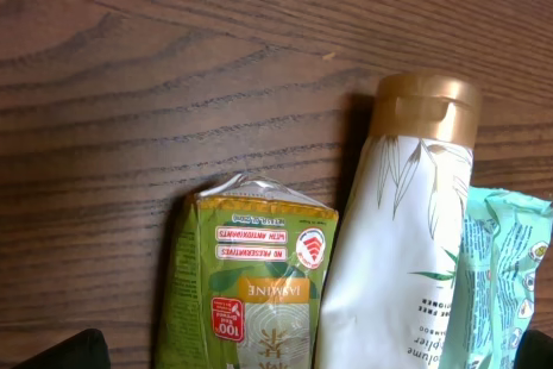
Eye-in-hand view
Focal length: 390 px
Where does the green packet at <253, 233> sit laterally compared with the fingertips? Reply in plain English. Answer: The lateral move that lines the hand up with the green packet at <253, 233> is 17 millimeters to the left.
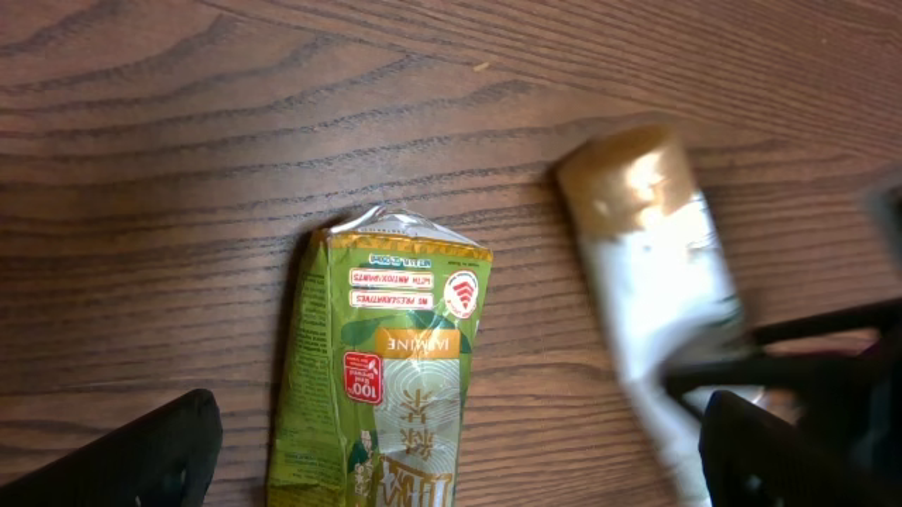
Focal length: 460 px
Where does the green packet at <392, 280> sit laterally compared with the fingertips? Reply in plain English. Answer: The lateral move that lines the hand up with the green packet at <392, 280> is 17 millimeters to the left.
